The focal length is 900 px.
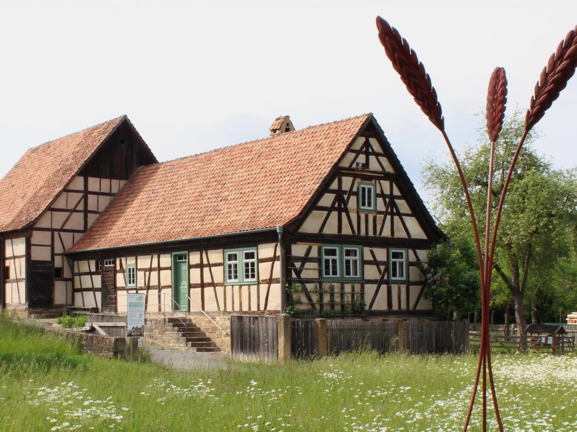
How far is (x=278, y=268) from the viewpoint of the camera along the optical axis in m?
25.0

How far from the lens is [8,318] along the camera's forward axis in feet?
89.5

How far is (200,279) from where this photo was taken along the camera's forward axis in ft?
90.8

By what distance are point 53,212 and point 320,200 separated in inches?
471

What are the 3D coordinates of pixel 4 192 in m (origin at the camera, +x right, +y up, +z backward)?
(-12.45, 1.02, -39.10)

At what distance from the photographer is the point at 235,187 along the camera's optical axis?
29.2 m

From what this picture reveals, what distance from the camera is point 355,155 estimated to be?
88.5 ft

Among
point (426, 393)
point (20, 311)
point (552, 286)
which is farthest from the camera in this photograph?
point (552, 286)

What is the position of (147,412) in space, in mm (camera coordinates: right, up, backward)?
(-1738, -2430, -11037)

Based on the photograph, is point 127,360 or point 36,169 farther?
point 36,169

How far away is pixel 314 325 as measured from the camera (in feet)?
74.9

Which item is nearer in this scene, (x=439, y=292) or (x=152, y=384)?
(x=152, y=384)

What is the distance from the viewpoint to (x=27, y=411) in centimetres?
1031

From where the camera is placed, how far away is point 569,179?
39.5 m

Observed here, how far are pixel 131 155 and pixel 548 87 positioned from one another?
32.8 meters

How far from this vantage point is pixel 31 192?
3593cm

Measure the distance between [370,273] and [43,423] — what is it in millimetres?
17930

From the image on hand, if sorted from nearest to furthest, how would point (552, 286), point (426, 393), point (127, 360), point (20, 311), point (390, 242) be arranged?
point (426, 393) → point (127, 360) → point (390, 242) → point (20, 311) → point (552, 286)

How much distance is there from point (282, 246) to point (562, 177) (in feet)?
63.6

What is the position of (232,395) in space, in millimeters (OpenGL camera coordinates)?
(-797, -2577, -12859)

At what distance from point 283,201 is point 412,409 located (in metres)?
15.6

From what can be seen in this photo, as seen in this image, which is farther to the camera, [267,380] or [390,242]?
[390,242]

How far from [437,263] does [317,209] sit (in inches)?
180
